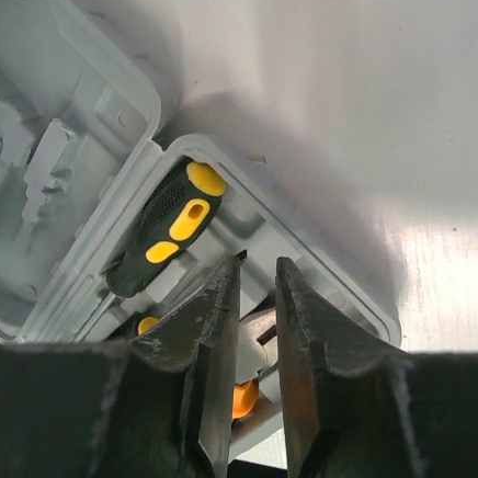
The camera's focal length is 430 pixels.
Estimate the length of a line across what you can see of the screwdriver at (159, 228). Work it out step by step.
Real span: about 2.5 cm
Edge pixels: (141, 213), (184, 248)
Span in the image = sqrt((184 - 141)^2 + (248 - 213)^2) = 55 px
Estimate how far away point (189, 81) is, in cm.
18.2
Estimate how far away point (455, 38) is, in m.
0.142
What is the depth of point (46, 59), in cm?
20.5
